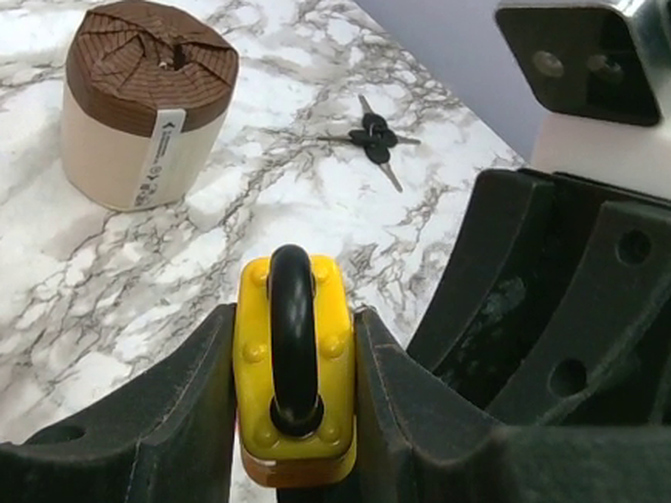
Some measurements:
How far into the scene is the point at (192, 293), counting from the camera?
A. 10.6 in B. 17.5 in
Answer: B
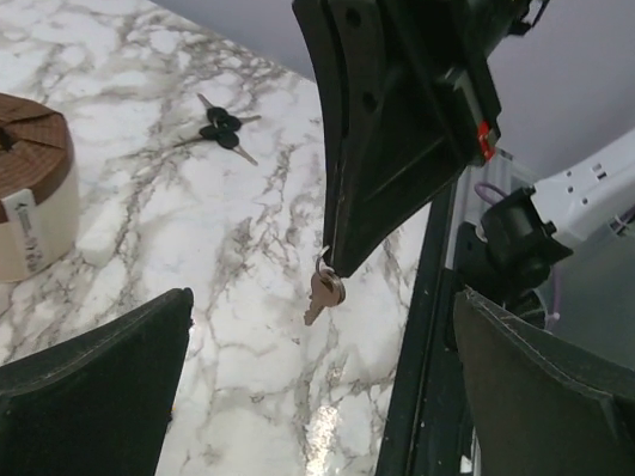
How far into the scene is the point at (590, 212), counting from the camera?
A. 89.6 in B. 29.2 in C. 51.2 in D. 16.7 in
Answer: D
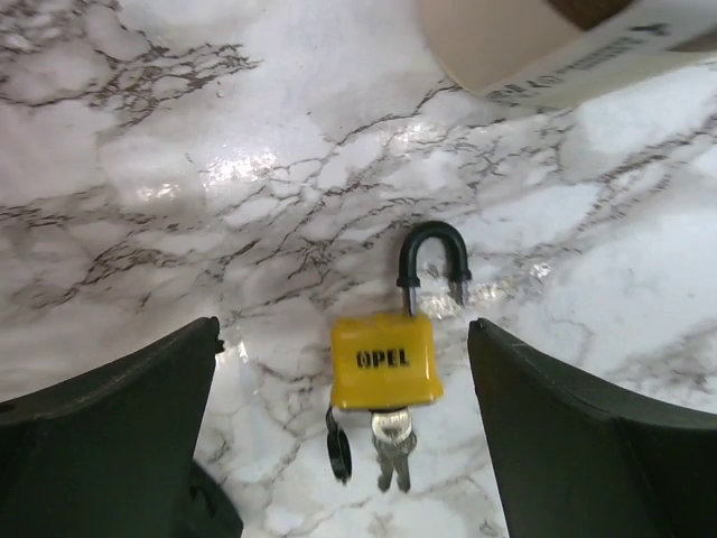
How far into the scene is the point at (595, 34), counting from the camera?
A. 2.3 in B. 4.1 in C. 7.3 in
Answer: B
